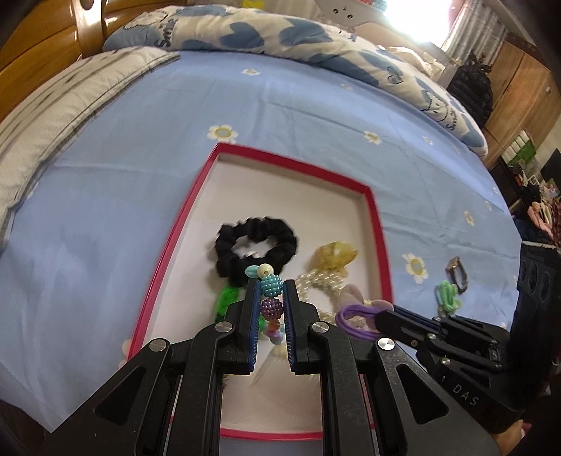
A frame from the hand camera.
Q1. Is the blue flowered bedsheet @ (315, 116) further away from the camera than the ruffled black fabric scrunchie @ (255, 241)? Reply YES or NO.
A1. YES

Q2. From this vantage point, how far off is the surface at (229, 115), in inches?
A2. roughly 12.9 inches

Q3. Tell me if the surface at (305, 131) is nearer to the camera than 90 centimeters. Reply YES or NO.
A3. YES

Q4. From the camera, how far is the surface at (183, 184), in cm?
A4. roughly 23.2 centimeters

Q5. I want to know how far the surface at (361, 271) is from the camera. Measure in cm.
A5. roughly 22.5 centimeters

